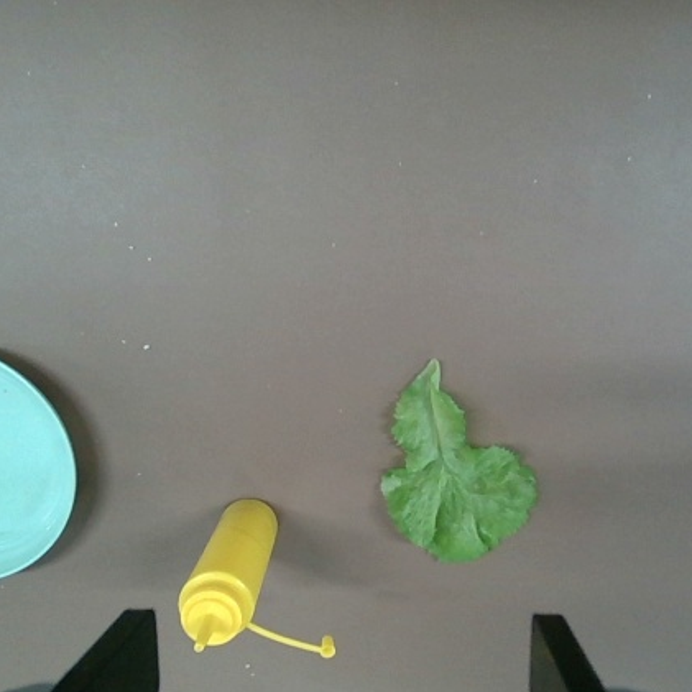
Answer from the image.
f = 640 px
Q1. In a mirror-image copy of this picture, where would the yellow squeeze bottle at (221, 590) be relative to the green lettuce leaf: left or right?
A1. right

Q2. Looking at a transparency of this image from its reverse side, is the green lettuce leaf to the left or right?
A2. left

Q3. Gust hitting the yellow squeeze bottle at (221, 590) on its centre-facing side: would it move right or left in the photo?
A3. left

